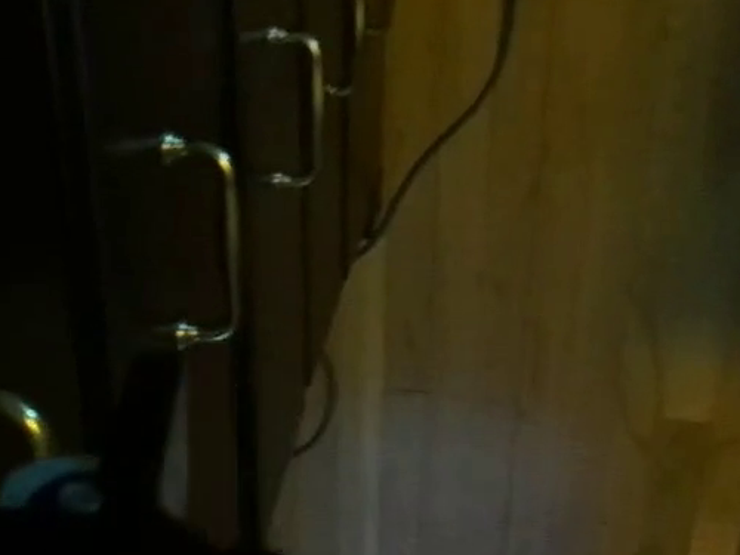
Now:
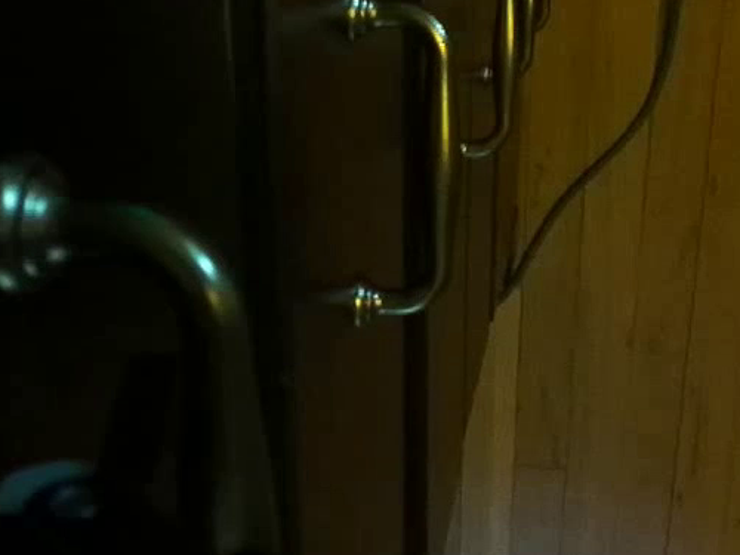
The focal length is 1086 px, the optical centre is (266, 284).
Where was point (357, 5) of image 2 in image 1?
[168, 140]
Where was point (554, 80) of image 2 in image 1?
[412, 58]
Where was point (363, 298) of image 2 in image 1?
[184, 330]
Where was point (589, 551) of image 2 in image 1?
[447, 462]
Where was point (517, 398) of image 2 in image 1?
[384, 333]
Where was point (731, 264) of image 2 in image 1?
[563, 218]
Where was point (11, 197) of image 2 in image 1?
out of view
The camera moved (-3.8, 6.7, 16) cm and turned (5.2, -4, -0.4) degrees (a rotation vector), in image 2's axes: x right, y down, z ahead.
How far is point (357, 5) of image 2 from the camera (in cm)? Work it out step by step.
Match in image 1: (168, 140)
Lens distortion: small
Corrected for the turn = (168, 140) rotated by (-5.2, 4, 0.4) degrees = (245, 239)
Shift in y = 239 − 5 = 234 px
Pixels from centre = 239 − 284 = -45 px
Depth = (focal length × move down − pixels from centre × move ahead) / shift = (1086 × 6.7 − (-45) × 16) / 234 = (7276.2 − (-720)) / 234 = 7996.2 / 234 = 34.2 cm
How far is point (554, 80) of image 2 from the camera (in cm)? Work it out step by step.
Match in image 1: (412, 58)
Lens distortion: small
Corrected for the turn = (412, 58) rotated by (-5.2, 4, 0.4) degrees = (489, 158)
Shift in y = 158 − 80 = 78 px
Pixels from centre = 158 − 284 = -126 px
Depth = (focal length × move down − pixels from centre × move ahead) / shift = (1086 × 6.7 − (-126) × 16) / 78 = (7276.2 − (-2016)) / 78 = 9292.2 / 78 = 119.1 cm
